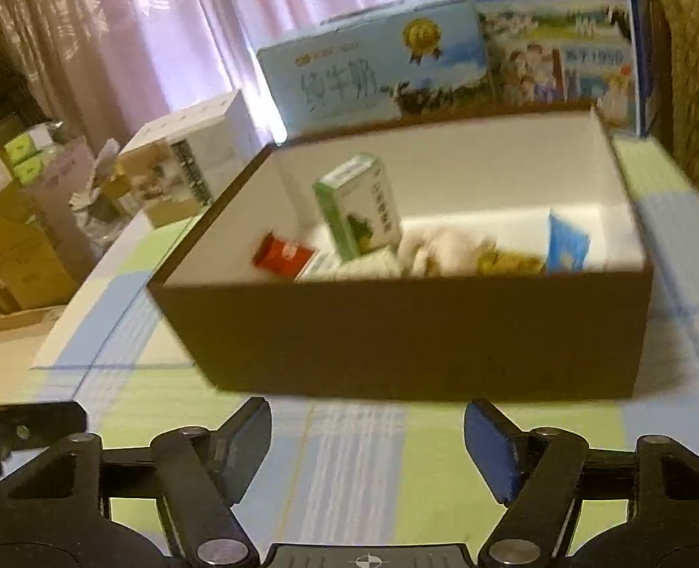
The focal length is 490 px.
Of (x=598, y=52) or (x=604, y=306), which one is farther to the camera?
(x=598, y=52)

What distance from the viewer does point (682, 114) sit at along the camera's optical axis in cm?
57.1

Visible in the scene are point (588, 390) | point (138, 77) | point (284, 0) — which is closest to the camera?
point (588, 390)

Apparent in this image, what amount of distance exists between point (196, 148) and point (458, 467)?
544mm

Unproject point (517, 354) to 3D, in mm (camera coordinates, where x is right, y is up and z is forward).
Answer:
(101, -42, 288)

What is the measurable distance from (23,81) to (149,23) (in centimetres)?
73.3

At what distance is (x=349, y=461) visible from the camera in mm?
328

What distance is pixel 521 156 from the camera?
1.480 ft

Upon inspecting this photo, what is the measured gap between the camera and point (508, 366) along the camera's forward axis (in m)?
0.297

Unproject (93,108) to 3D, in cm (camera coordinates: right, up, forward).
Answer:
(-100.1, 68.1, 167.4)

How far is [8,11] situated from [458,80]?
1955 millimetres

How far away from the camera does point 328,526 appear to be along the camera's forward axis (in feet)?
0.954

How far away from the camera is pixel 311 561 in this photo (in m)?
0.056

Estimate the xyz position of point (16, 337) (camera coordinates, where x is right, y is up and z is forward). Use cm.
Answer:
(-96.6, -15.1, 120.8)

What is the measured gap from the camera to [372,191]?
0.413 meters

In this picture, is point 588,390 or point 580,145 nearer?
point 588,390

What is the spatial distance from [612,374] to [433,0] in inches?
19.00

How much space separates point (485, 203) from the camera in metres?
0.496

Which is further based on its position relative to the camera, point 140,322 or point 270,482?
point 140,322

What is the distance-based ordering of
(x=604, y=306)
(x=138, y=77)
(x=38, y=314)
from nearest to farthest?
(x=604, y=306), (x=38, y=314), (x=138, y=77)

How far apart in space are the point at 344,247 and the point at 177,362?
20.0 cm

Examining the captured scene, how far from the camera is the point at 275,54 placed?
0.568 m

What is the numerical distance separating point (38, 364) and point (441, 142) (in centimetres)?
55.1
